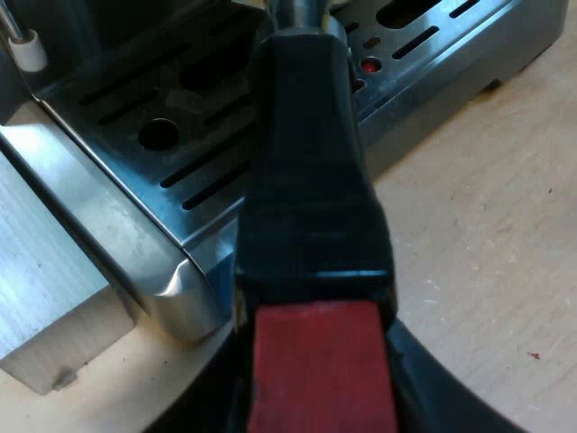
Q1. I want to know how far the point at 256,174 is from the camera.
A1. 0.096 m

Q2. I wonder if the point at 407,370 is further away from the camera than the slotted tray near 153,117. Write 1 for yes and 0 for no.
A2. 0

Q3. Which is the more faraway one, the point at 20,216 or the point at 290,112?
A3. The point at 20,216

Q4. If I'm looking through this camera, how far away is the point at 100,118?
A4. 0.263 m

